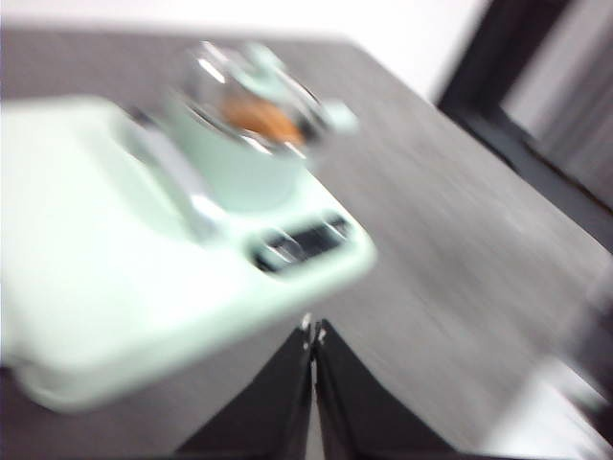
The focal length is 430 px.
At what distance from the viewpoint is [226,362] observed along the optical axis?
39.0 centimetres

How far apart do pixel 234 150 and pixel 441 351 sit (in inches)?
12.52

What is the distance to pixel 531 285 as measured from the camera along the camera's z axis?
65.5 centimetres

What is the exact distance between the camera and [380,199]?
0.66 metres

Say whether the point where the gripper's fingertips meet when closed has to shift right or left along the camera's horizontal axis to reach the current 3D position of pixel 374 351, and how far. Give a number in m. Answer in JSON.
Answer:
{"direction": "right", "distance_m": 0.063}

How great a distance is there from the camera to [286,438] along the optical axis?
80mm

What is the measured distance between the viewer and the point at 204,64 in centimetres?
43.0

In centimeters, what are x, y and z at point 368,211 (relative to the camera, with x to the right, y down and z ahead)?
(7.9, -2.8, 62.9)

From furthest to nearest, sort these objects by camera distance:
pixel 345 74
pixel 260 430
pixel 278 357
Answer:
pixel 345 74, pixel 278 357, pixel 260 430

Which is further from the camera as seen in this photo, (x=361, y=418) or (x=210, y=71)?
(x=210, y=71)

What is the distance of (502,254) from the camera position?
2.242ft

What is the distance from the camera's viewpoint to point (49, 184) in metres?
0.34

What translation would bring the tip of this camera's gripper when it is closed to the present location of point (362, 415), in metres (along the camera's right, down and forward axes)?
(0.007, 0.002, -0.047)

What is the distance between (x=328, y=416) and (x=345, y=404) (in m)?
0.02

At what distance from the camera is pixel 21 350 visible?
26.5cm

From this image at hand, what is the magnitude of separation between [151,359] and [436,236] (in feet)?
1.50

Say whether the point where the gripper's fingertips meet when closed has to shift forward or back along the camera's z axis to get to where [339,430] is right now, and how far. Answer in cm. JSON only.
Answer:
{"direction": "back", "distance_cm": 4.0}

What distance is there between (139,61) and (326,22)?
0.54 metres

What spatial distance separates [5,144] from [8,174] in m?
0.04

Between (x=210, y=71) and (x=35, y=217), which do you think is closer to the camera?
(x=35, y=217)

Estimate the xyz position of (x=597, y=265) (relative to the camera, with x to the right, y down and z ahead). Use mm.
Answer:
(500, 63, 772)

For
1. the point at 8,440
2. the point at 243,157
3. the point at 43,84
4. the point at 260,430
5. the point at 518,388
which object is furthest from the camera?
the point at 43,84

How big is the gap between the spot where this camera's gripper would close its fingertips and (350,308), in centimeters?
37.4

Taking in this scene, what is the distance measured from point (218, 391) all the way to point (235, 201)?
0.18 metres

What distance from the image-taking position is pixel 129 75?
2.069ft

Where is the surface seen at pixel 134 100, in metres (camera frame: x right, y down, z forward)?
(-0.245, -0.178, 0.599)

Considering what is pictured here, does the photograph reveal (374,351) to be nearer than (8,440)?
No
